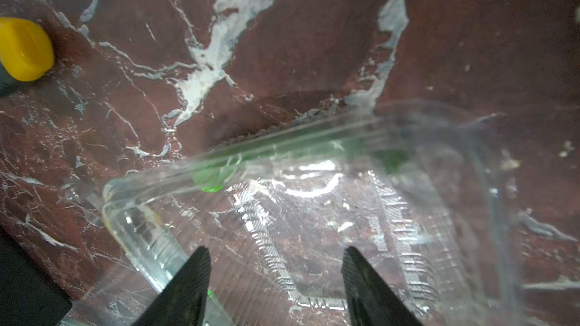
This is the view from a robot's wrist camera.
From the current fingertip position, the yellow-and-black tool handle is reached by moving fourteen centimetres left, eight centimetres up and seven centimetres forward.
